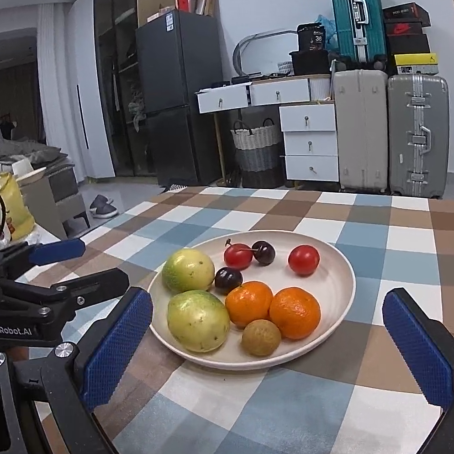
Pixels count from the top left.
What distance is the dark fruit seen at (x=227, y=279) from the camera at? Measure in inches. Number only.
10
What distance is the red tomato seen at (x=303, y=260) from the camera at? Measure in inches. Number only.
11
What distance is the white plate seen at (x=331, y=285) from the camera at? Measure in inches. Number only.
10
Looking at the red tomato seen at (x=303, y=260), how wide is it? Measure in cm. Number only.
3
